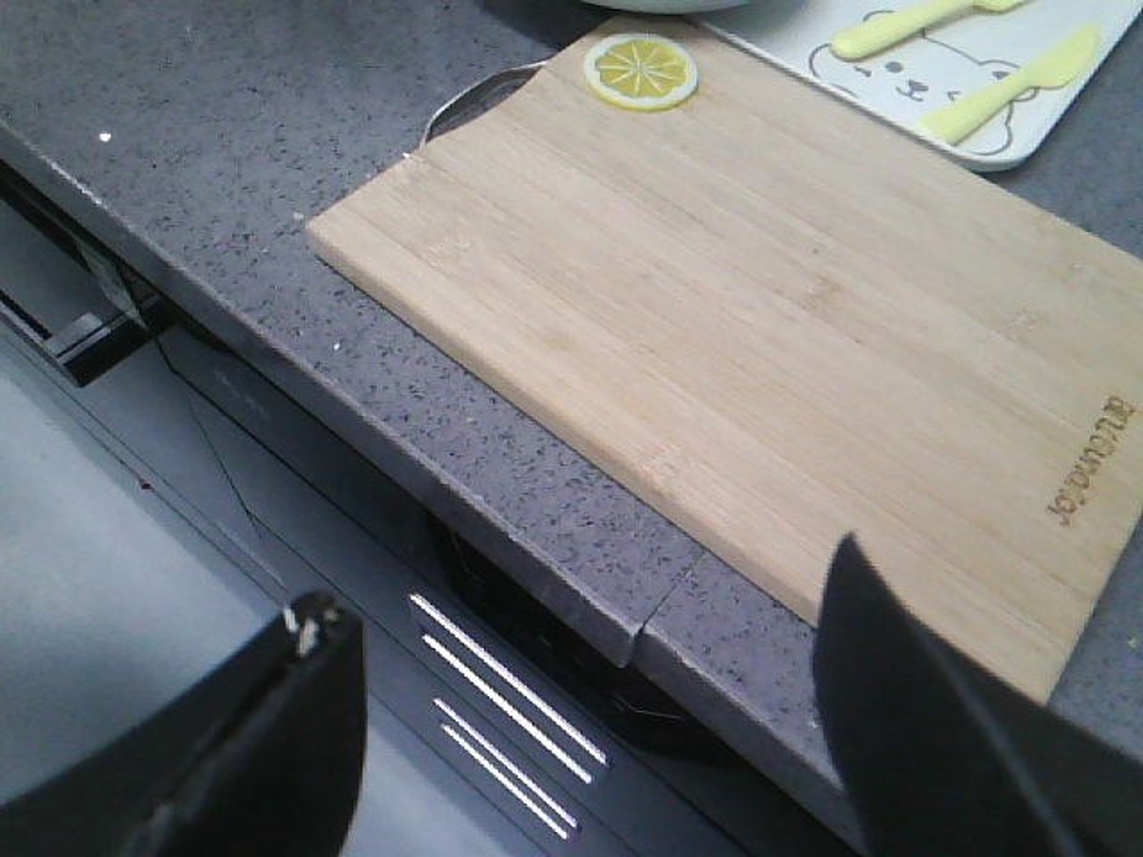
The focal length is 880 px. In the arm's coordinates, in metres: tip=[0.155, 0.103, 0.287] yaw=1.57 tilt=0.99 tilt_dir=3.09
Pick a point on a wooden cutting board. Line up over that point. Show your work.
Wooden cutting board: pixel (795, 325)
Where the gripper would land: below the picture
Offset right in the picture ≈ 0.101 m
Offset up in the picture ≈ 0.195 m
Picture right, in the arm's axes = (cos(yaw), sin(yaw)) = (cos(1.57), sin(1.57)) = (0.001, 1.000)
Picture up, in the arm's axes = (-sin(yaw), cos(yaw)) = (-1.000, 0.001)
Move = offset right × picture right + offset up × picture up = 0.101 × (0.001, 1.000) + 0.195 × (-1.000, 0.001) = (-0.195, 0.101) m
New position = tip + move = (0.155, 0.103) + (-0.195, 0.101) = (-0.040, 0.204) m
Distance to move = √((-0.195)² + 0.101²) = 0.220 m
Lined up before moving (within 0.02 m)? 0.220 ≥ 0.02, so no
